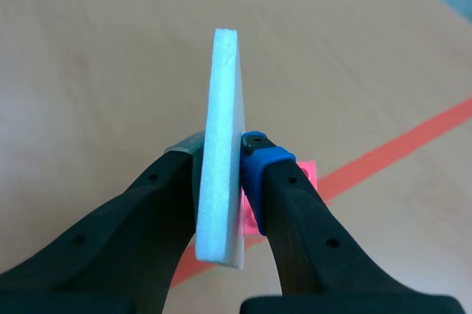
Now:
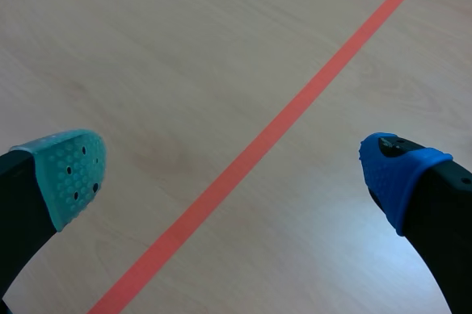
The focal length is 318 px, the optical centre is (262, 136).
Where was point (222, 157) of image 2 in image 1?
hidden
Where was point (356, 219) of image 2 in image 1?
out of view
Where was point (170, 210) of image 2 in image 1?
hidden
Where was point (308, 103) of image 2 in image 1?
[340, 189]
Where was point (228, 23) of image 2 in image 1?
[282, 59]
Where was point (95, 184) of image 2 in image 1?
on the gripper
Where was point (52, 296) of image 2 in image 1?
out of view
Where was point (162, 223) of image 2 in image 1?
hidden
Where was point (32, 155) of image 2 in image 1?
on the gripper
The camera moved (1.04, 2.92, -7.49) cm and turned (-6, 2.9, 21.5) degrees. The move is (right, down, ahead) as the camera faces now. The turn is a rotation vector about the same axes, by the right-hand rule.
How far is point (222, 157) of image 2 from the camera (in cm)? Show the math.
Match in image 1: hidden, so can't triangulate
Depth by eye ≈ 32.6 cm
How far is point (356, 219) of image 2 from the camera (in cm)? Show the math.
Match in image 1: out of view, so can't triangulate
Depth by eye ≈ 29.5 cm
